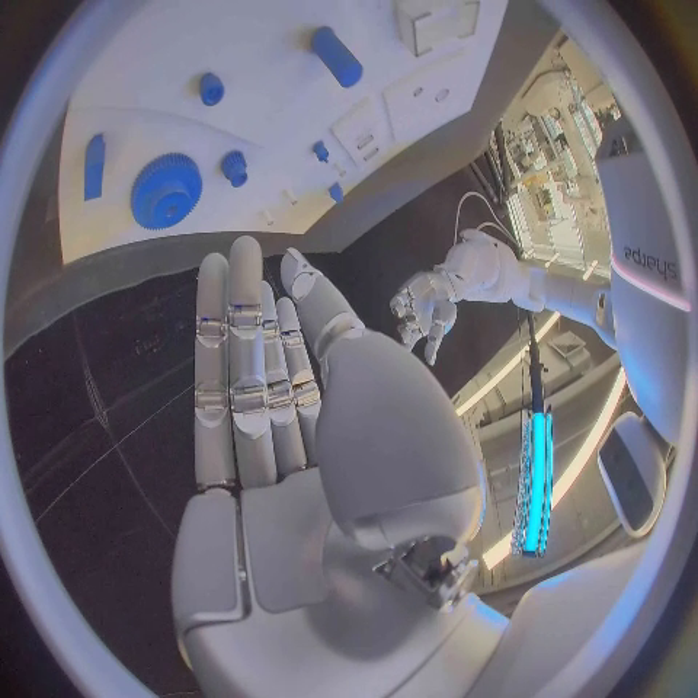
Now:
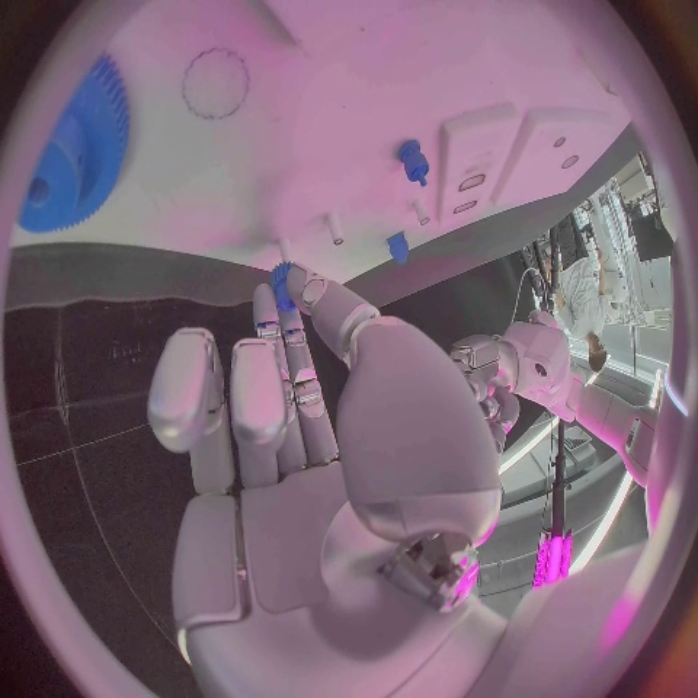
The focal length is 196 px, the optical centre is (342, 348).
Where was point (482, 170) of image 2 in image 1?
[367, 134]
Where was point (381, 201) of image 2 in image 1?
[313, 172]
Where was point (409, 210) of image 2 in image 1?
[333, 169]
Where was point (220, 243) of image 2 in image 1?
[230, 222]
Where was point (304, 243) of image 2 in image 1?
[275, 209]
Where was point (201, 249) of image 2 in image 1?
[220, 228]
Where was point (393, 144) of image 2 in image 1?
[307, 148]
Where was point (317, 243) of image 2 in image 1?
[282, 206]
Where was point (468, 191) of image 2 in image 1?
[366, 146]
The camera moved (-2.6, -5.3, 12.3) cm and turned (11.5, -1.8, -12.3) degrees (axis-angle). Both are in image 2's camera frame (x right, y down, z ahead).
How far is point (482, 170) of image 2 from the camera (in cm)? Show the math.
In image 1: (367, 134)
Lens distortion: too large to triangulate
Estimated depth ≈ 10.2 cm
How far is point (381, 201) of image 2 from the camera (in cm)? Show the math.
In image 1: (313, 172)
Lens distortion: too large to triangulate
Estimated depth ≈ 13.6 cm
